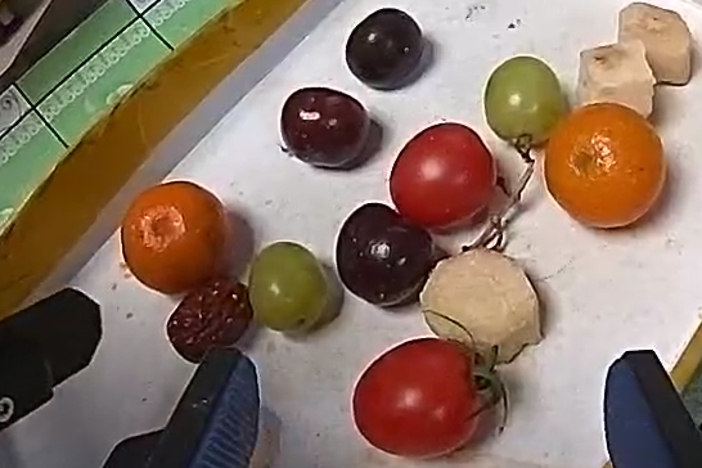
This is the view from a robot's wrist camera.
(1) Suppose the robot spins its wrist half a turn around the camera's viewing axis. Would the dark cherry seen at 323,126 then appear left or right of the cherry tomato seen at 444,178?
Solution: right
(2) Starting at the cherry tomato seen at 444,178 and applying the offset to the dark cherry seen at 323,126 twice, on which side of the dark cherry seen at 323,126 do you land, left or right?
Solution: left
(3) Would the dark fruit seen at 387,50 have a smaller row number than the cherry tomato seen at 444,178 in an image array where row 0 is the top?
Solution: yes
